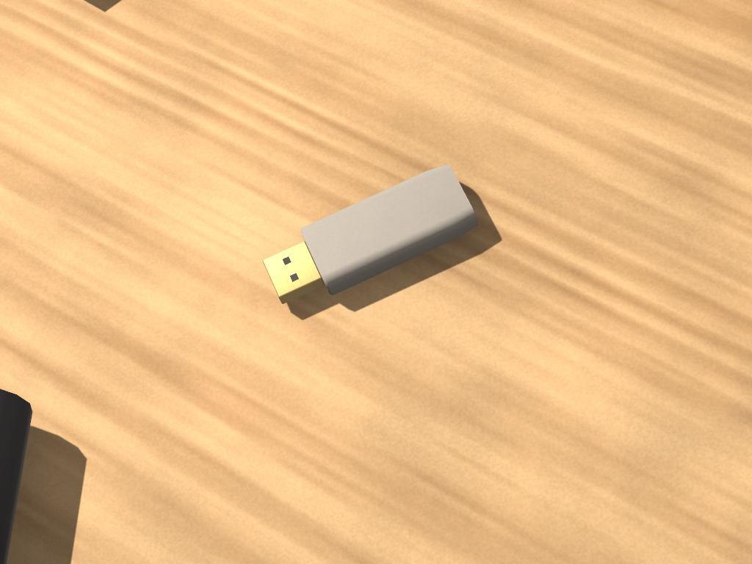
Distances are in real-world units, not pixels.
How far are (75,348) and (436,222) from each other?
0.10 m

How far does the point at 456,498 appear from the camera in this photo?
38.0 centimetres

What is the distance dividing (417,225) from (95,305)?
0.09m

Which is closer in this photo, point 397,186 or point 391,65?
point 397,186

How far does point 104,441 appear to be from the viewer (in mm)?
401

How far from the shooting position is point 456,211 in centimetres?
40.3

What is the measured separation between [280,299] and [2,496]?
8.3 cm

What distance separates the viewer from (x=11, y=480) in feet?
1.26

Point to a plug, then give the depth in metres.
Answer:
(374, 235), 0.403 metres

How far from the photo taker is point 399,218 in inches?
15.92

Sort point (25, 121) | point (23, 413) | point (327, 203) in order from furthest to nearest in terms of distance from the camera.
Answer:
point (25, 121) > point (327, 203) > point (23, 413)

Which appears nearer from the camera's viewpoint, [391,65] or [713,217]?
[713,217]

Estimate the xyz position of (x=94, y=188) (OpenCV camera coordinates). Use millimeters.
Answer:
(-76, -25, 434)

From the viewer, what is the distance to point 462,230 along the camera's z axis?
405 mm

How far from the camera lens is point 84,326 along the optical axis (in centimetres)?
41.6

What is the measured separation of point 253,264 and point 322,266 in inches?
0.92

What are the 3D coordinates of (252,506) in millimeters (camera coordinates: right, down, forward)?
(-30, 54, 387)

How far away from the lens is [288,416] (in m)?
0.40
